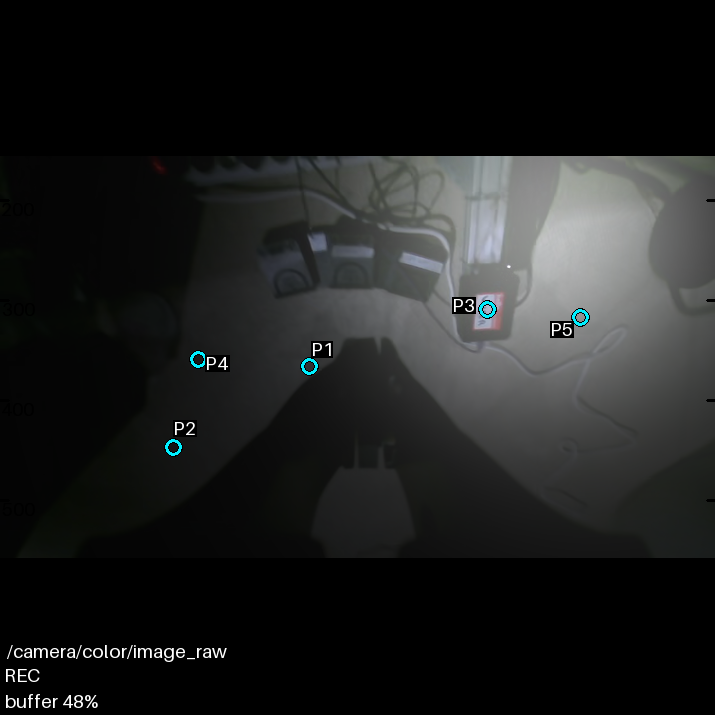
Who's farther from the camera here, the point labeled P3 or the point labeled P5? point labeled P5
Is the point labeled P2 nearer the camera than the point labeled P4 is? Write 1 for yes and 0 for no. 0
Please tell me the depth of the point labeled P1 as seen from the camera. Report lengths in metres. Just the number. 0.782
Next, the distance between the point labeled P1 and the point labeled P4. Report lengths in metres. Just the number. 0.289
